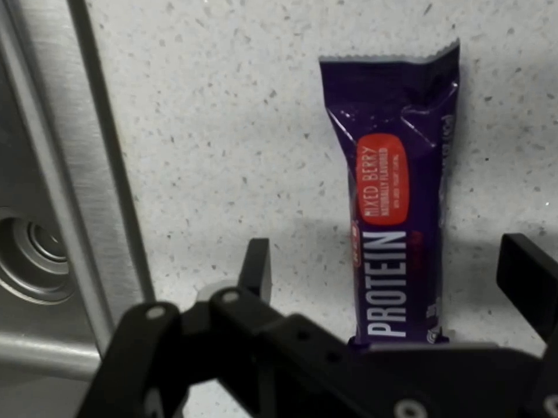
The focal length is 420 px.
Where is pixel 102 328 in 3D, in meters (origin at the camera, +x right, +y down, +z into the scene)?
(-0.106, 0.072, 0.263)

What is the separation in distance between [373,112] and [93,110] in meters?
0.12

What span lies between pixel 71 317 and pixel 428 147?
0.44m

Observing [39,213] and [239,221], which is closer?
[239,221]

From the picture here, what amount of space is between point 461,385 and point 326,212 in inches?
4.46

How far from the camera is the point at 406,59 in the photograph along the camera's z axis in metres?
0.14

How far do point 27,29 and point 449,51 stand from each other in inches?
6.62

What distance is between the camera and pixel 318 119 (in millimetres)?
171

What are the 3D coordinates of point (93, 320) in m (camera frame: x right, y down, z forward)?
(-0.111, 0.067, 0.262)

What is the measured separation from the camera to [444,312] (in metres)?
0.20

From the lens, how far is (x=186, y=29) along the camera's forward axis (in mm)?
167

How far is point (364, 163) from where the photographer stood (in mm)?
157

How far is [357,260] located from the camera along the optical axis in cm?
17.8

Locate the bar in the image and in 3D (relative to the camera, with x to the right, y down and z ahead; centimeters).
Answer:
(422, 191), at (5.4, -0.6, 15.6)

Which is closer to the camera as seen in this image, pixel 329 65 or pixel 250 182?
pixel 329 65

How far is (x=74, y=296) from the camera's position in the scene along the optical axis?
45.6 cm

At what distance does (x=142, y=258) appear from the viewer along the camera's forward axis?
22.8 cm

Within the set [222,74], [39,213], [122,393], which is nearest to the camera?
[122,393]
